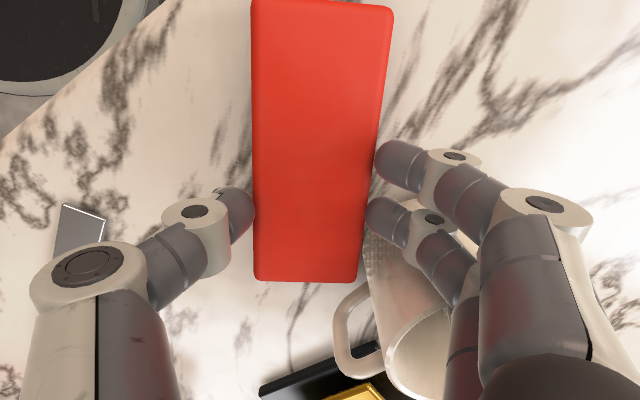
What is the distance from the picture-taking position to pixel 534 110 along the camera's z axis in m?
0.191

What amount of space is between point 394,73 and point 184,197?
0.161 meters

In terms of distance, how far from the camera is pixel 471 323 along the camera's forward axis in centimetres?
8.9

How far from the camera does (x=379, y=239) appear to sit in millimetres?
203

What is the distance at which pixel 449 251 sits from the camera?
4.69 inches

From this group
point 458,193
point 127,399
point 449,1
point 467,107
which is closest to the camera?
point 127,399

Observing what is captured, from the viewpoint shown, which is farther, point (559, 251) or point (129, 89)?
point (129, 89)

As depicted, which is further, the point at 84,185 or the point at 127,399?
the point at 84,185

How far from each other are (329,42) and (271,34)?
2.4cm

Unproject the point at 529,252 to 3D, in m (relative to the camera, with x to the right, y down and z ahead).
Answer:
(0.046, 0.012, 0.067)

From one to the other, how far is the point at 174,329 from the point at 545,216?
29.9 centimetres

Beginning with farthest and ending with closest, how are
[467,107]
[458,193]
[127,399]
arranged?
[467,107] > [458,193] > [127,399]

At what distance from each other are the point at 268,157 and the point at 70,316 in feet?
0.301

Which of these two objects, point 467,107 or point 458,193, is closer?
point 458,193

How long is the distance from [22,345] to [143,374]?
336mm

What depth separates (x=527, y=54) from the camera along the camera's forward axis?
0.576 feet

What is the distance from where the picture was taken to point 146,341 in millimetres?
75

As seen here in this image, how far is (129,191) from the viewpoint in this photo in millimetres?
211

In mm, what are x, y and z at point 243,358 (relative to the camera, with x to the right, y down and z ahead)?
(-76, 157, 300)

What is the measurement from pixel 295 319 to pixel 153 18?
0.245m

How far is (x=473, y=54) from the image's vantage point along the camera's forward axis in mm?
175

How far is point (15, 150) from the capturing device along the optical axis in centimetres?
19.6

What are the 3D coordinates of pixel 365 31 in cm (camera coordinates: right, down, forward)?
(1.9, -6.9, 12.5)
